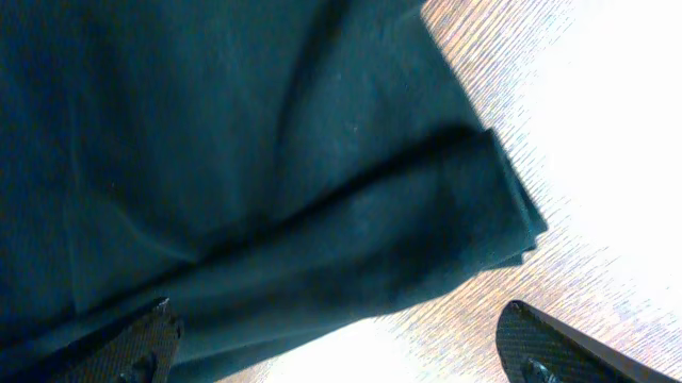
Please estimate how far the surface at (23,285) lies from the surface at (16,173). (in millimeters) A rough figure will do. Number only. 86
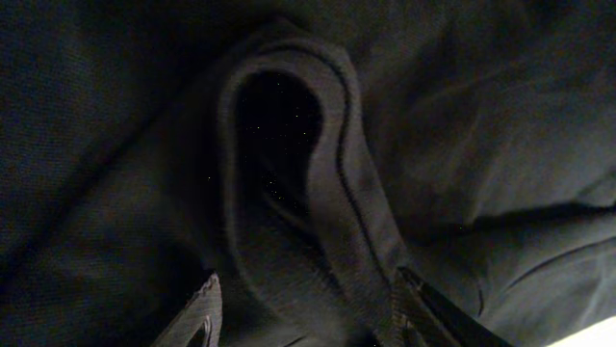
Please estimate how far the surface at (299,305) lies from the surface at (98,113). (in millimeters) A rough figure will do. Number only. 83
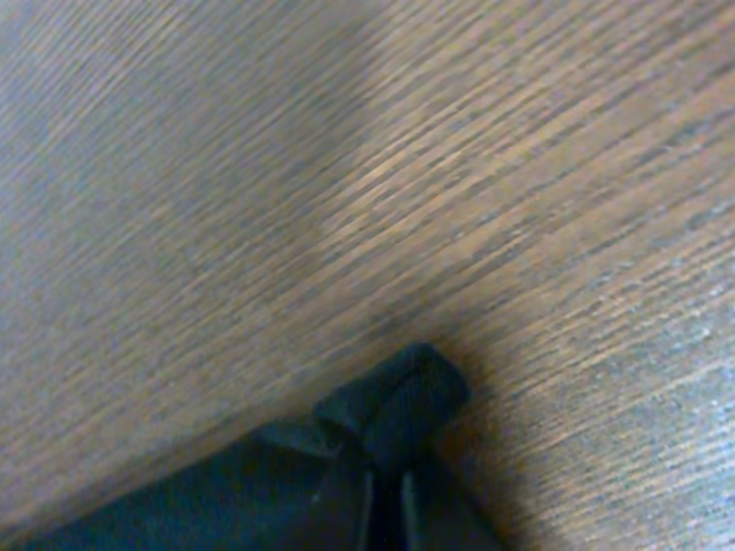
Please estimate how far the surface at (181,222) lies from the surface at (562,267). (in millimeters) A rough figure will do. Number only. 89
